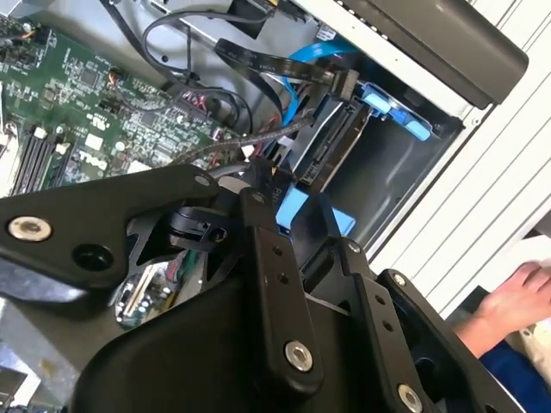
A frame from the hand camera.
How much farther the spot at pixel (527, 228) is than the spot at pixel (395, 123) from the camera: 16.0 centimeters.
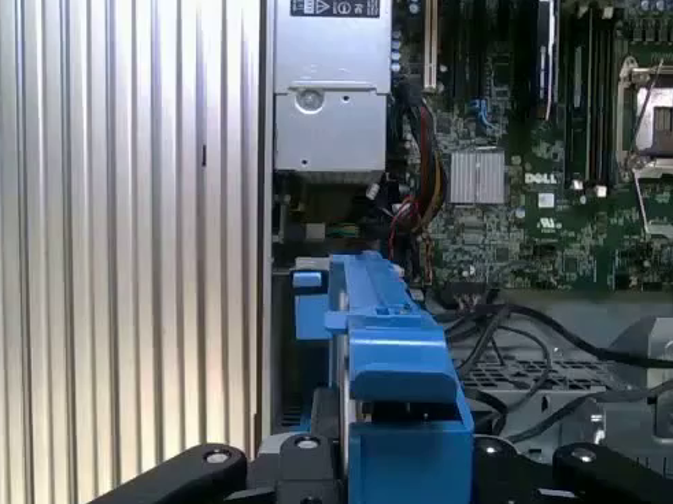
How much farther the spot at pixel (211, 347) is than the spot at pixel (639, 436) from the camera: 9.3 centimeters.
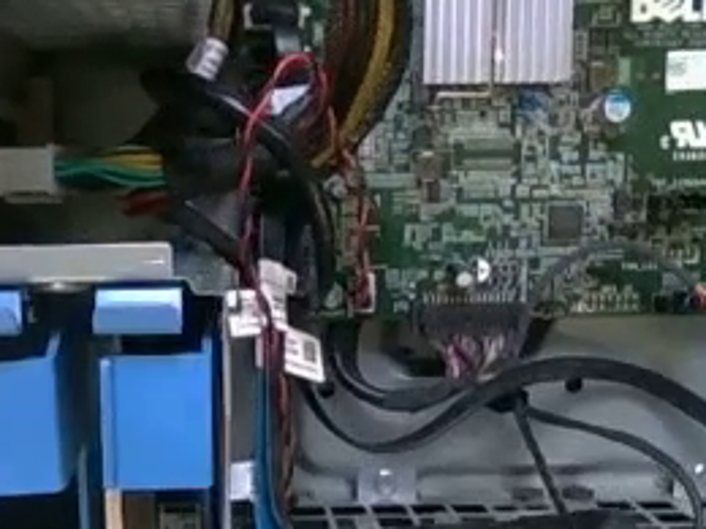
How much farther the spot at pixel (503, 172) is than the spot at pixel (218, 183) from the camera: 6.5 centimeters.
